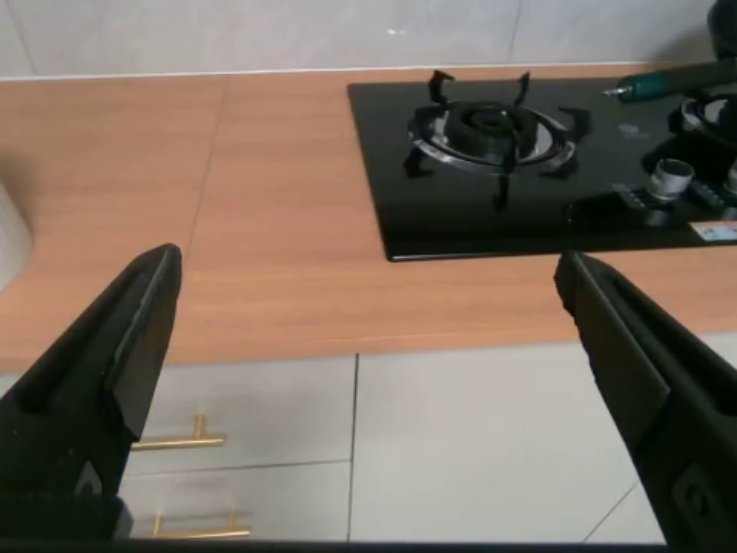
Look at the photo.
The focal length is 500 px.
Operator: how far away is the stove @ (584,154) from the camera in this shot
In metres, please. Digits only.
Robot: 0.673
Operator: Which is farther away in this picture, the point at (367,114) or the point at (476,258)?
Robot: point at (367,114)
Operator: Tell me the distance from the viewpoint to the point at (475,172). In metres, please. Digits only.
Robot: 0.627
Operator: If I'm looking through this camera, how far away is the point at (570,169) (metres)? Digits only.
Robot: 0.647
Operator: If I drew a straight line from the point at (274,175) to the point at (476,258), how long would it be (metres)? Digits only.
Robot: 0.261
